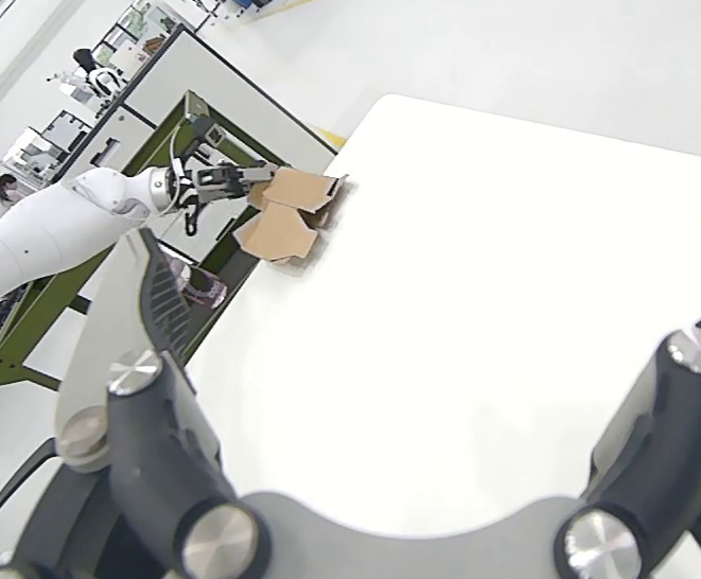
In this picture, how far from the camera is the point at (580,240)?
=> About 14.4 inches.
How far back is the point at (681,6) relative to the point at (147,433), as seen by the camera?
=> About 41.7 inches.
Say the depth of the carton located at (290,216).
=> Roughly 28.5 inches from the viewpoint.
